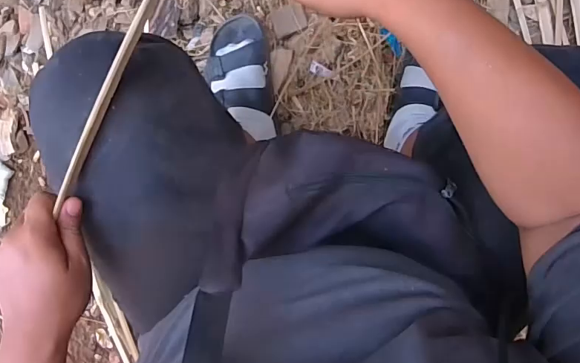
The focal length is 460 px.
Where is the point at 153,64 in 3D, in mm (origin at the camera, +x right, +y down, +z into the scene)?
(-121, -102, 383)

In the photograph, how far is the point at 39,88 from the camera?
367 mm

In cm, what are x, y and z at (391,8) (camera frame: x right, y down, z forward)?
(7.5, -12.1, 30.6)

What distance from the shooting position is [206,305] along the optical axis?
0.276 meters

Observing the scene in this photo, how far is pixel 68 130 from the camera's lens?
349 millimetres

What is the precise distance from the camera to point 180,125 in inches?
15.52

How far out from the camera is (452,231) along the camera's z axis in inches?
14.66

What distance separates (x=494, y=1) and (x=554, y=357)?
64.0 cm

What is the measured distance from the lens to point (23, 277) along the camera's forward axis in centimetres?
30.7

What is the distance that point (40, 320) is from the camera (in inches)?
12.09

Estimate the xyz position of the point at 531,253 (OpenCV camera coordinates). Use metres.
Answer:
(0.179, 0.061, 0.305)

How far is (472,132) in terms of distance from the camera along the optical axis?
0.320 meters

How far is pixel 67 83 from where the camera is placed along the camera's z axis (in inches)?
13.68
